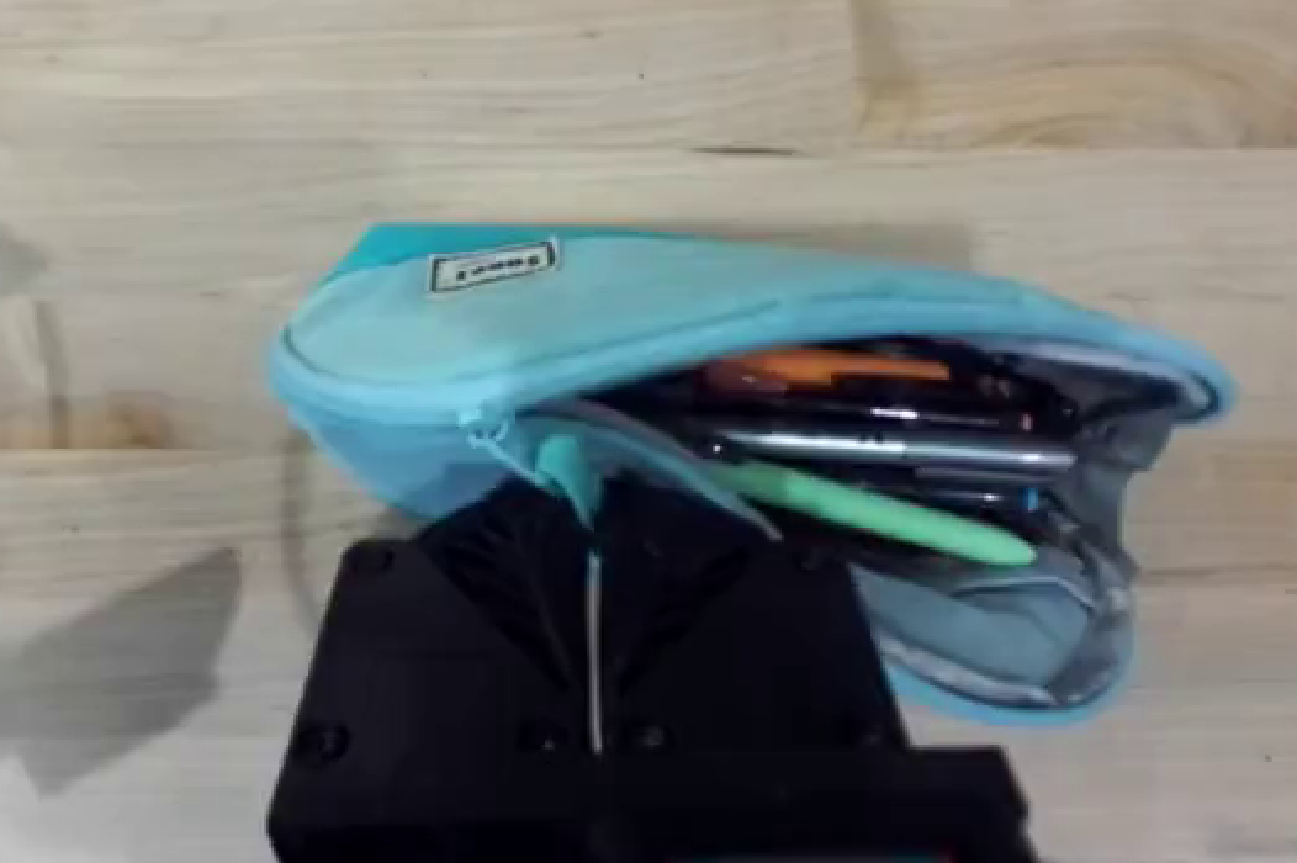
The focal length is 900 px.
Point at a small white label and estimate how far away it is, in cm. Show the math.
Location: (491, 265)
Opposite edges: (431, 275), (558, 258)
Apparent span = √((558 - 431)² + (275 - 258)²) = 128 px
Real span ≈ 3.3 cm
Distance from the camera = focal length · real span / apparent span = 900 · 3.3 / 128 = 23.2 cm
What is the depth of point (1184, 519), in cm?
28.6
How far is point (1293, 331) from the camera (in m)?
0.28
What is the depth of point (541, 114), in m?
0.27
